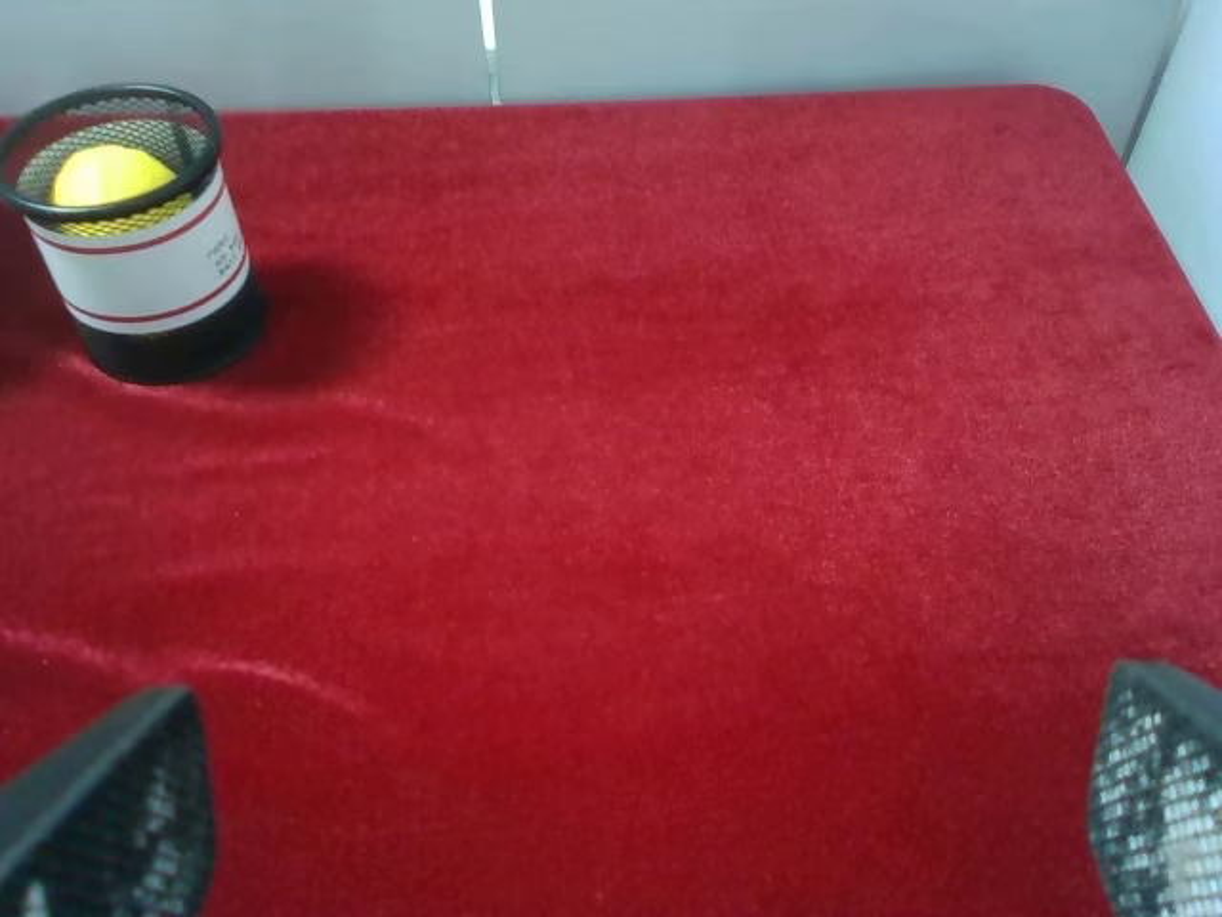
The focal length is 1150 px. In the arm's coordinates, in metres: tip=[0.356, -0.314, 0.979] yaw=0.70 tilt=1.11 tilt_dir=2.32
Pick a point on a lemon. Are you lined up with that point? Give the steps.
Lemon: pixel (111, 176)
Going straight down, the gripper lands: below the image
Offset right in the image: about -0.217 m
Offset up in the image: about 0.341 m
Image right, in the arm's axes = (cos(yaw), sin(yaw)) = (cos(0.70), sin(0.70)) = (0.765, 0.644)
Image up, in the arm's axes = (-sin(yaw), cos(yaw)) = (-0.644, 0.765)
Move = offset right * image right + offset up * image up = -0.217 * (0.765, 0.644) + 0.341 * (-0.644, 0.765) = (-0.386, 0.121) m
New position = tip + move = (0.356, -0.314) + (-0.386, 0.121) = (-0.030, -0.193) m
Length of the move = sqrt((-0.386)^2 + 0.121^2) = 0.405 m
Lined up (within 0.02 m)? 0.405 >= 0.02, so no
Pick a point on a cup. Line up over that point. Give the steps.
Cup: pixel (144, 266)
Going straight down, the gripper lands: below the image
Offset right in the image: about -0.202 m
Offset up in the image: about 0.306 m
Image right, in the arm's axes = (cos(yaw), sin(yaw)) = (cos(0.70), sin(0.70)) = (0.765, 0.644)
Image up, in the arm's axes = (-sin(yaw), cos(yaw)) = (-0.644, 0.765)
Move = offset right * image right + offset up * image up = -0.202 * (0.765, 0.644) + 0.306 * (-0.644, 0.765) = (-0.352, 0.104) m
New position = tip + move = (0.356, -0.314) + (-0.352, 0.104) = (0.004, -0.210) m
Length of the move = sqrt((-0.352)^2 + 0.104^2) = 0.367 m
Already lined up (within 0.02 m)? 0.367 >= 0.02, so no
